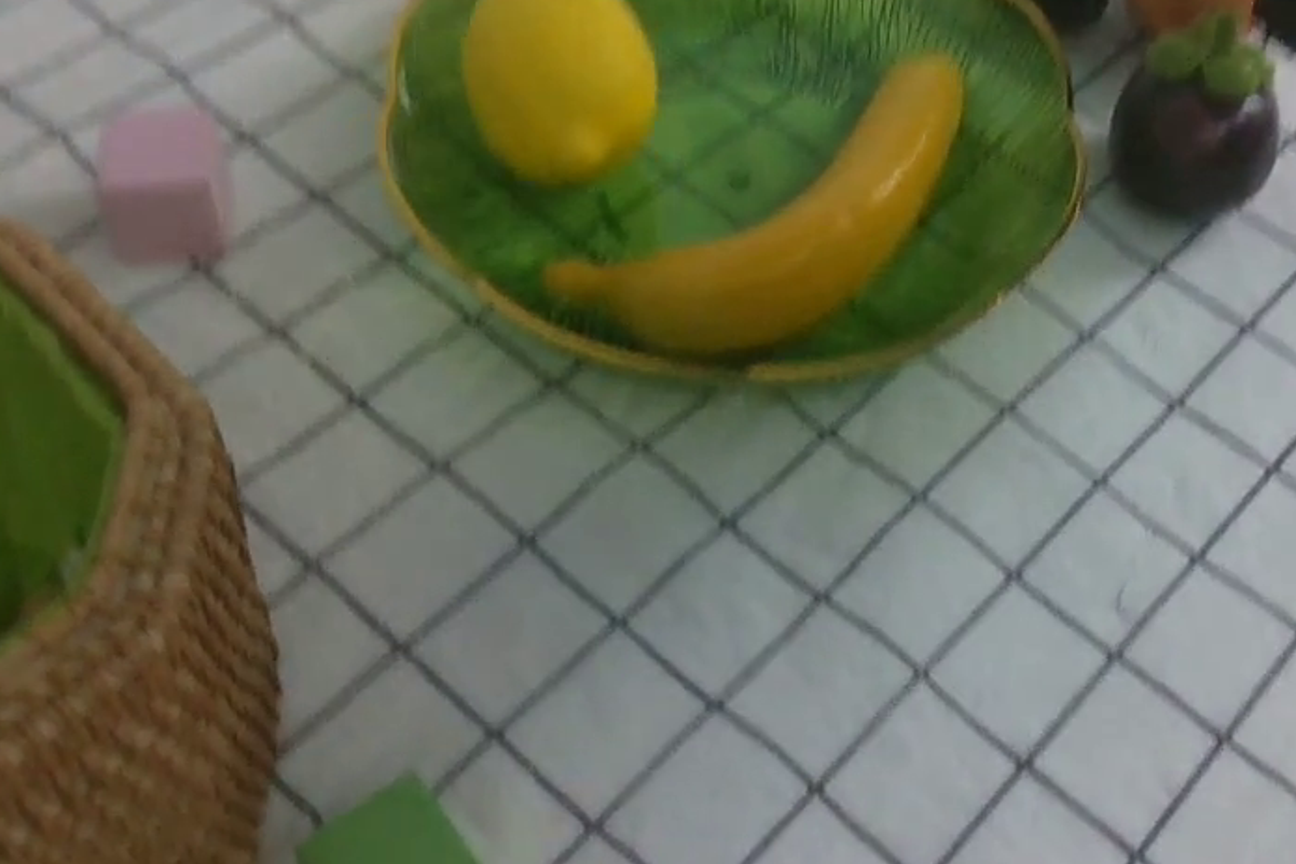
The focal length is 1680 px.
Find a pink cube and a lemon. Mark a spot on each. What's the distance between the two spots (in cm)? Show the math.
Pink cube: pixel (163, 144), depth ≈ 56.1 cm
Lemon: pixel (560, 60), depth ≈ 57.1 cm
Difference in the image plane ≈ 13.3 cm
Depth difference = 57.1 - 56.1 = 1.0 cm
Total distance = √(difference in the image plane² + depth difference²) = √(13.3² + 1.0²) = 13.3 cm
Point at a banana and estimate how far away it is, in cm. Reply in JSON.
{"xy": [709, 299], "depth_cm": 54.4}
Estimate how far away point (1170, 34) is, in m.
0.616
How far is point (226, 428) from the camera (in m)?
0.544
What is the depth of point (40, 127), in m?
0.617
